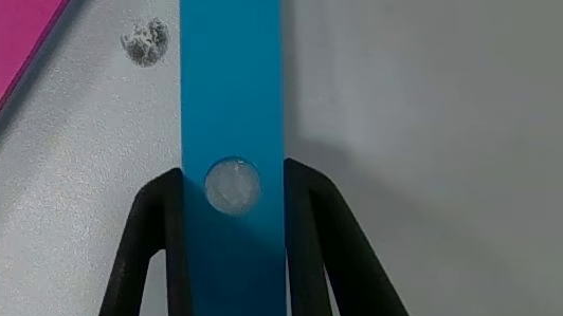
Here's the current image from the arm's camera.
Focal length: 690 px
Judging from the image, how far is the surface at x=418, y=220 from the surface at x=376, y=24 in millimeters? about 39 millimetres
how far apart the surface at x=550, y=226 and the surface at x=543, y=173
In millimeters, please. about 11 millimetres
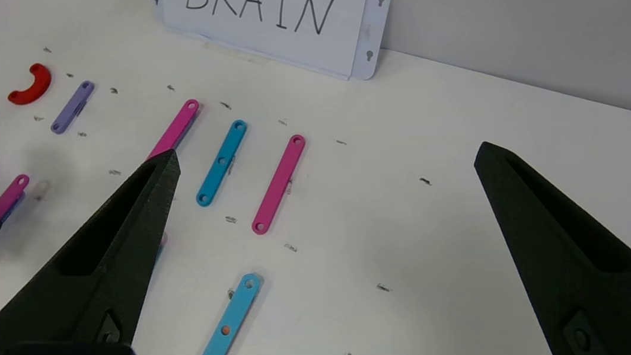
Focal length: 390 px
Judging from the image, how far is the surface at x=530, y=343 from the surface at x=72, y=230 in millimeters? about 505 millimetres
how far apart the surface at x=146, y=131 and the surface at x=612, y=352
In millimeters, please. about 513 millimetres
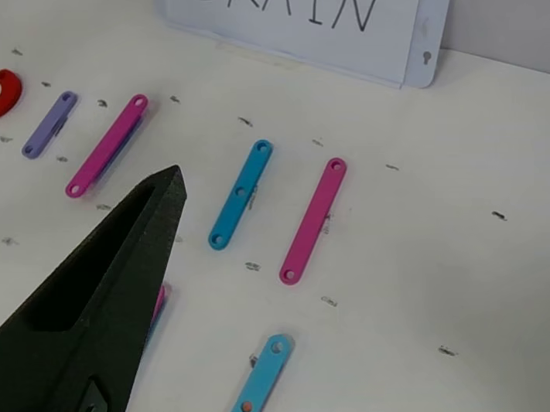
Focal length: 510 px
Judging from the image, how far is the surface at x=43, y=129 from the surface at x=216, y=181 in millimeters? about 213 millimetres
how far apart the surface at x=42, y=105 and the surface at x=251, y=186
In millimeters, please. about 284 millimetres
